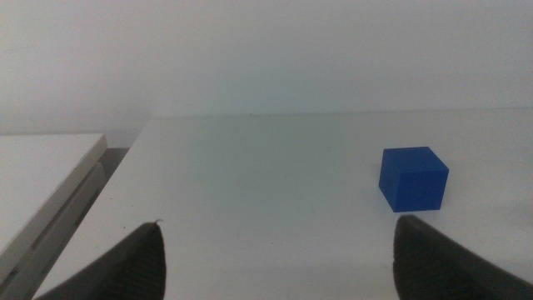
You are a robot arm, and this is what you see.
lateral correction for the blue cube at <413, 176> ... right
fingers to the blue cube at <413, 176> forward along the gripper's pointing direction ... 24 centimetres
